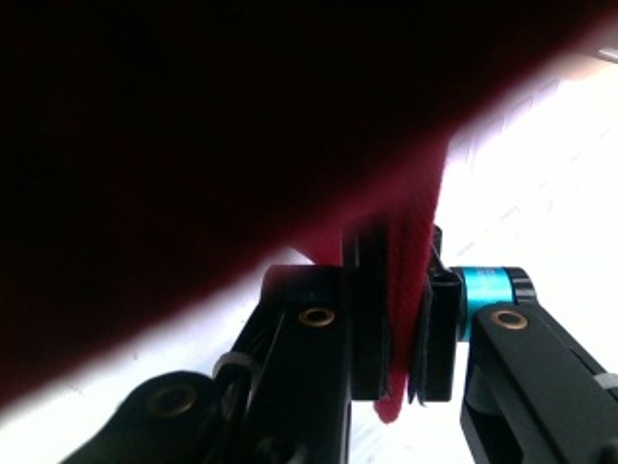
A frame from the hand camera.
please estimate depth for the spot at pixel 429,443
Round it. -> 22 centimetres
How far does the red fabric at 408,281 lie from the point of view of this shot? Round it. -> 8 centimetres
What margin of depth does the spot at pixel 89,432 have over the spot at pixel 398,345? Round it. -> 17 centimetres
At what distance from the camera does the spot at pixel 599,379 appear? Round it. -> 6 centimetres
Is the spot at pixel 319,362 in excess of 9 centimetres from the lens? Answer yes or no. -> no
